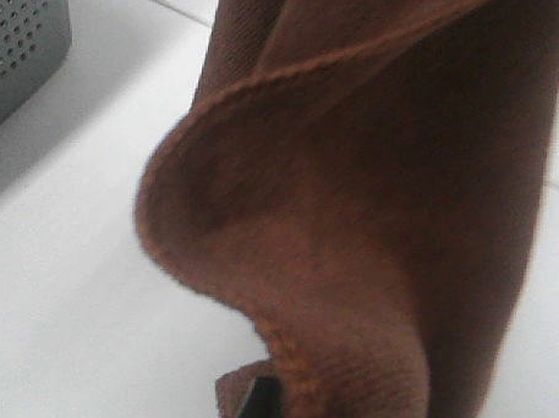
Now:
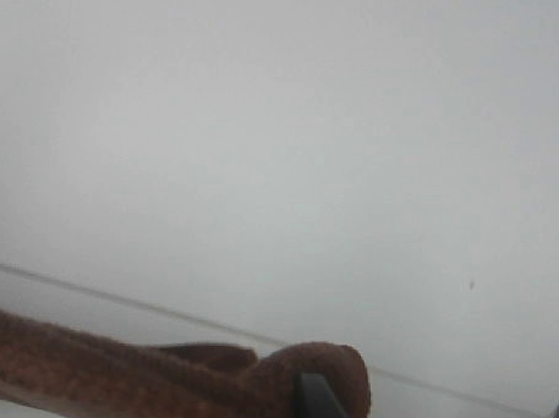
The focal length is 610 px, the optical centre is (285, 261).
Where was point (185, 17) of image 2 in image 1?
out of view
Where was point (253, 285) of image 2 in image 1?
out of view
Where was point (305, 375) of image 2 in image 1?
on the gripper
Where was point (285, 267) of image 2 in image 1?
out of view
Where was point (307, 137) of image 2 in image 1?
out of view
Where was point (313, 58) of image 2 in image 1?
out of view
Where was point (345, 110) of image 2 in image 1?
out of view
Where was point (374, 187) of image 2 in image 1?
out of view
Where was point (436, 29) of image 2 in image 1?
out of view
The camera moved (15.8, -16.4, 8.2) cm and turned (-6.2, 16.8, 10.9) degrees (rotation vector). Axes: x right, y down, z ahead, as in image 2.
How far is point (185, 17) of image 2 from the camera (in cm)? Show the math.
Match in image 1: out of view, so can't triangulate
Depth by eye ≈ 50.0 cm
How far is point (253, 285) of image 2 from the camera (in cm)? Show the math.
Match in image 1: out of view, so can't triangulate
Depth by eye ≈ 38.8 cm
